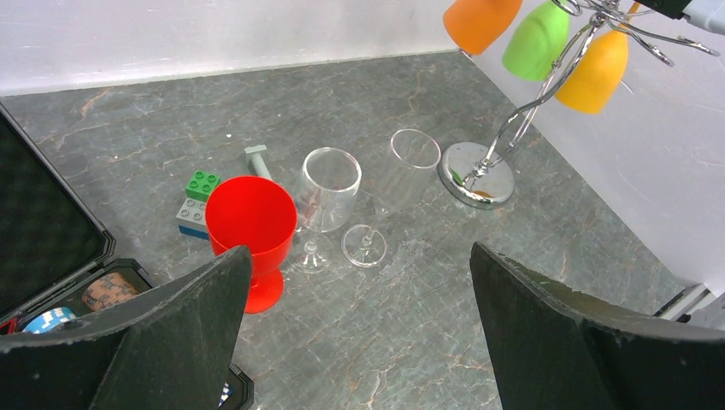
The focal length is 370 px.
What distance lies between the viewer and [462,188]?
2.075 ft

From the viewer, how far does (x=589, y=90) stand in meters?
0.538

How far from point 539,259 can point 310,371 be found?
41.0 centimetres

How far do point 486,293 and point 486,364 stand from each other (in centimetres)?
41.3

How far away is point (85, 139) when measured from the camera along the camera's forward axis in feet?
1.703

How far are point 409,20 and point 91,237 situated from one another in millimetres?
732

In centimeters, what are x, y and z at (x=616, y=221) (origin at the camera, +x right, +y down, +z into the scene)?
(48.7, 3.0, 71.8)

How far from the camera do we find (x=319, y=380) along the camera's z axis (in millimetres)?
421

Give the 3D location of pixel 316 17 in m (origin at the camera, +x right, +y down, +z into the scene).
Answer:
(-0.099, -0.361, 0.702)

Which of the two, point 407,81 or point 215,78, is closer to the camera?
point 215,78

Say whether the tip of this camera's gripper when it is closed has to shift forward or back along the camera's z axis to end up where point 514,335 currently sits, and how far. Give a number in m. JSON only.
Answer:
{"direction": "back", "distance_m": 0.043}

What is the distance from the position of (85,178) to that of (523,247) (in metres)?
0.658

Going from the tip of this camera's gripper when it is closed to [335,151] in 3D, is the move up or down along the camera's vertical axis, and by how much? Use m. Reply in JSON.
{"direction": "up", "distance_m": 0.076}

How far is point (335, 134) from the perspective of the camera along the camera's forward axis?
25.71 inches

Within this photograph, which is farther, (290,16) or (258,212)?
(290,16)

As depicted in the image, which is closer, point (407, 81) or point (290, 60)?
point (290, 60)

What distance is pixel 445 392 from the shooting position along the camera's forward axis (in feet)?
1.475

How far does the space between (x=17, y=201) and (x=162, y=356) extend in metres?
0.393

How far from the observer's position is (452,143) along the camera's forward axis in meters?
0.721

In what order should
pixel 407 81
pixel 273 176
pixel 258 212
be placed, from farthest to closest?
pixel 407 81 → pixel 273 176 → pixel 258 212

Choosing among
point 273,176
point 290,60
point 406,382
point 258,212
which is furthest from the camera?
point 290,60

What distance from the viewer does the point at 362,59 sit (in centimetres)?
80.6

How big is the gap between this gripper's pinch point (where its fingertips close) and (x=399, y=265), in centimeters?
39.4

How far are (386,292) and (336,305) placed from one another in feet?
0.235

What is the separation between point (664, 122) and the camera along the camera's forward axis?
0.658 metres

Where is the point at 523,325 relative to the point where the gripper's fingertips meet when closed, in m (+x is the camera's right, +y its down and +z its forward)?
(0.044, 0.014, -0.049)

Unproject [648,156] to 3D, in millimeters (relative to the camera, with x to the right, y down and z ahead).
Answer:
(532, -94, 695)
